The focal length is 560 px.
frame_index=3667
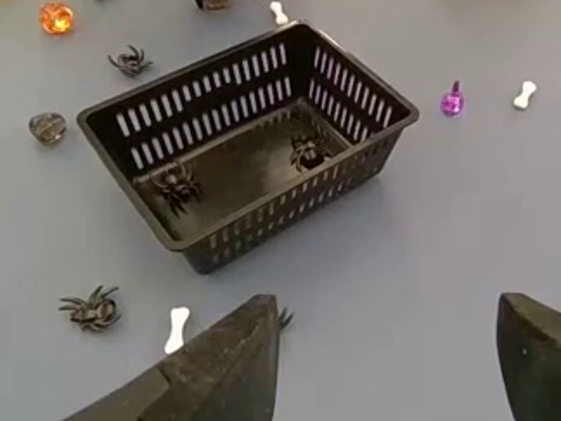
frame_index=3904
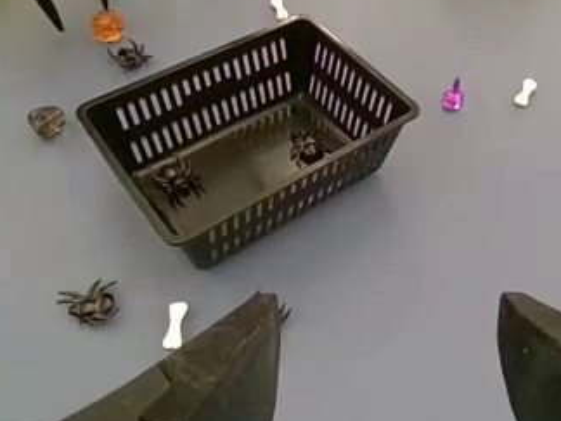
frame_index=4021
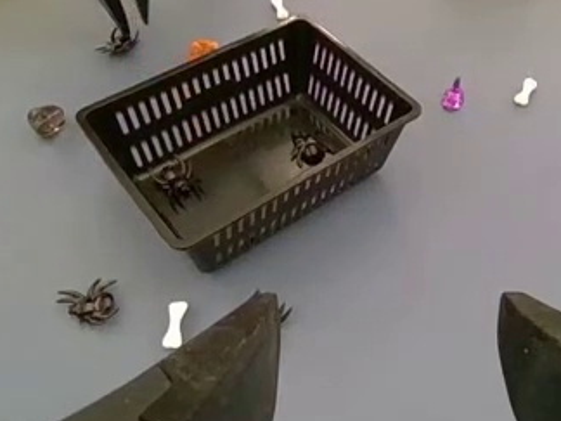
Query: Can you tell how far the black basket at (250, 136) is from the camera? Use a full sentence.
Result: The depth of the black basket at (250, 136) is 0.370 metres.
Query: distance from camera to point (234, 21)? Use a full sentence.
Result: In camera coordinates, point (234, 21) has a depth of 0.451 metres.
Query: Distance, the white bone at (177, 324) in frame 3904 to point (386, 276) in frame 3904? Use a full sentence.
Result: The white bone at (177, 324) in frame 3904 and point (386, 276) in frame 3904 are 0.113 metres apart.
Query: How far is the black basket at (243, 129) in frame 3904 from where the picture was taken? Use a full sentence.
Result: Seen from the camera, the black basket at (243, 129) in frame 3904 lies at a depth of 0.374 metres.
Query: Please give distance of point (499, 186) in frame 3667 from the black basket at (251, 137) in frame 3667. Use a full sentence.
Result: From point (499, 186) in frame 3667 to the black basket at (251, 137) in frame 3667 it is 0.160 metres.
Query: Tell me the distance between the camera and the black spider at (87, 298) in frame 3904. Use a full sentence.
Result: The camera depth at the black spider at (87, 298) in frame 3904 is 0.302 metres.
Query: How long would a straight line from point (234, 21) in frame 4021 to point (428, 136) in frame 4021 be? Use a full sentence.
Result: The segment joining point (234, 21) in frame 4021 and point (428, 136) in frame 4021 has a length of 0.184 metres.
